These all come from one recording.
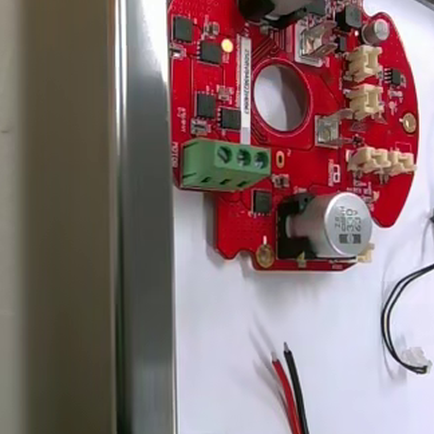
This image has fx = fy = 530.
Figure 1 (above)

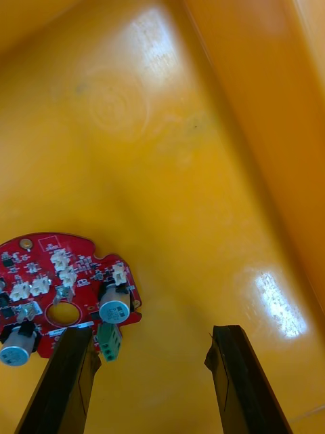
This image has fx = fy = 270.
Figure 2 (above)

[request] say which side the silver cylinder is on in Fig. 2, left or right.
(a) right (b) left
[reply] b
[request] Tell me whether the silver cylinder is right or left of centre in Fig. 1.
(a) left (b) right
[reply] b
